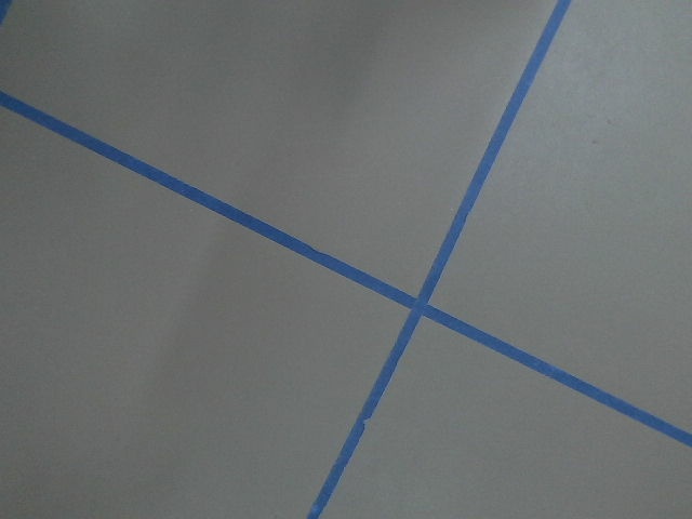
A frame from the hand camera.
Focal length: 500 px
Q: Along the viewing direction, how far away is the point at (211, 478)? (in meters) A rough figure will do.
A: 0.40 meters.
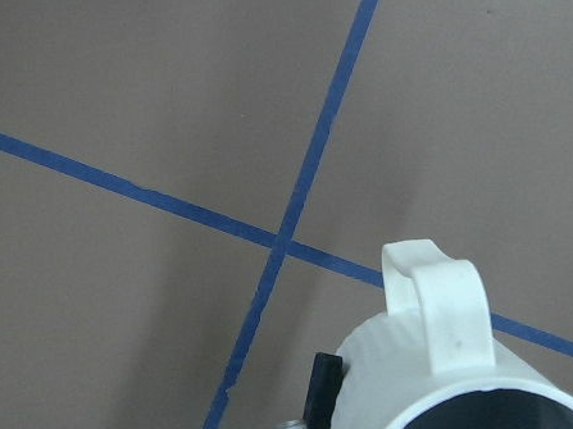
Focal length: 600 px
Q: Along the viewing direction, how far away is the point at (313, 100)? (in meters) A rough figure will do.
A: 0.37 meters.
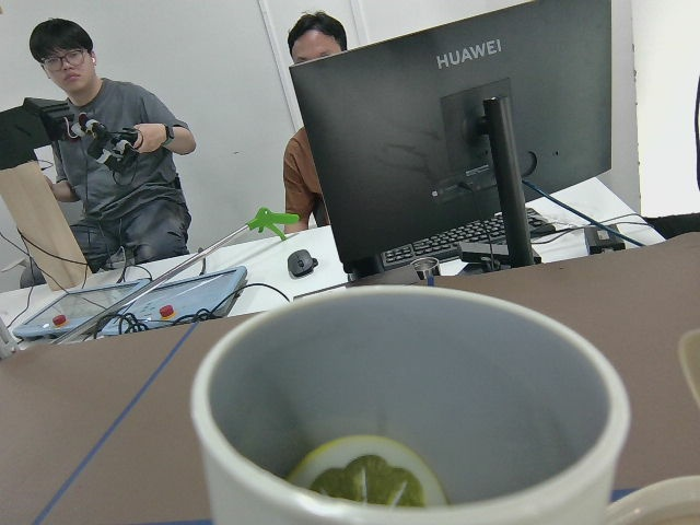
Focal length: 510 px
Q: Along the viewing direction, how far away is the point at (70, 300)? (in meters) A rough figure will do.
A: 1.39 meters.
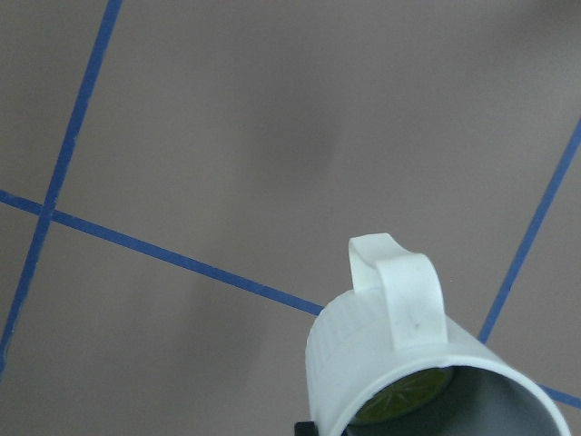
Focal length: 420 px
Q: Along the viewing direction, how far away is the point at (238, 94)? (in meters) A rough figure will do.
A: 0.34 meters.
